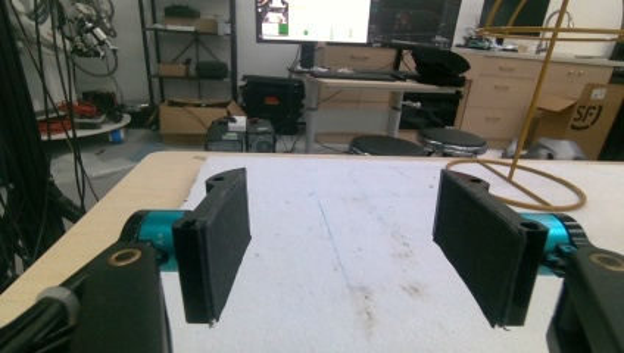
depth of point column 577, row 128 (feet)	8.2
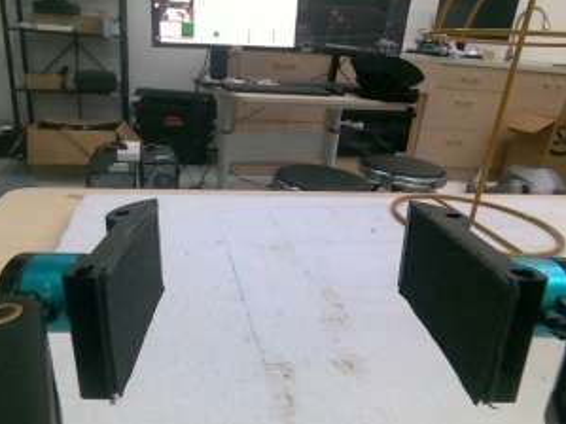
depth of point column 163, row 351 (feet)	0.7
